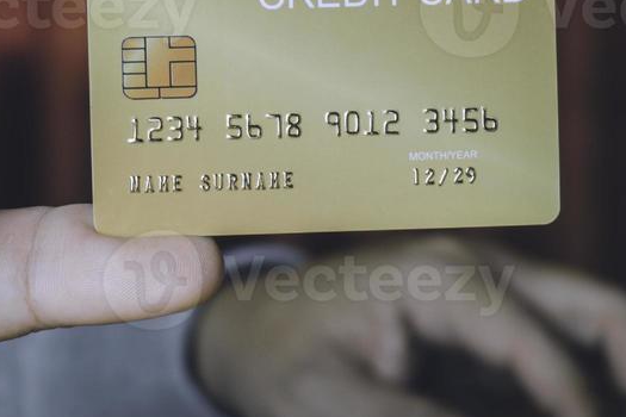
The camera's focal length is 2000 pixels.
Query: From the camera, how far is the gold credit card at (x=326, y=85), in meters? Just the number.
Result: 0.366
